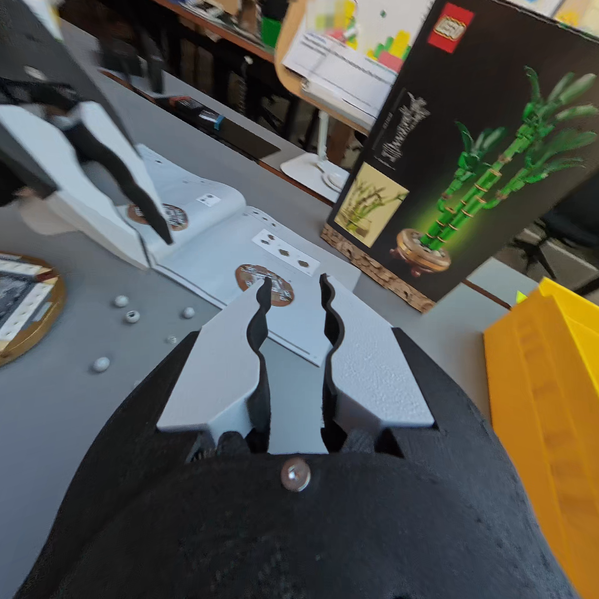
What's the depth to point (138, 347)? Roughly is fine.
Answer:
8 in.
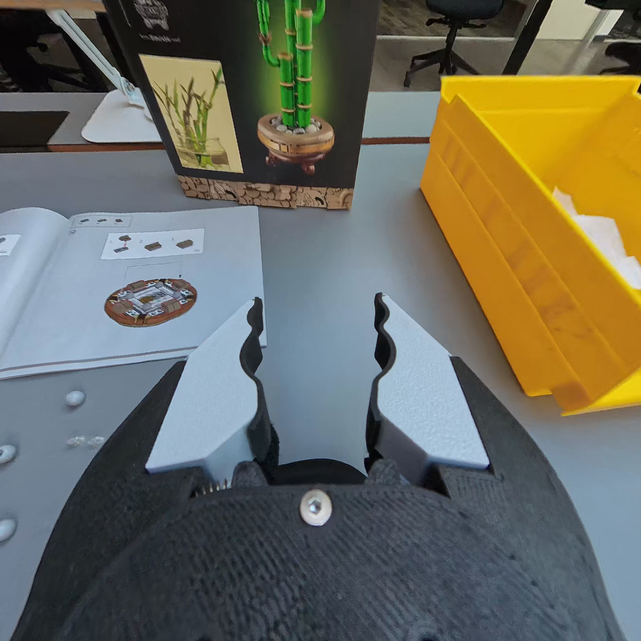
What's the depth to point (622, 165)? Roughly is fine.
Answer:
11 in.
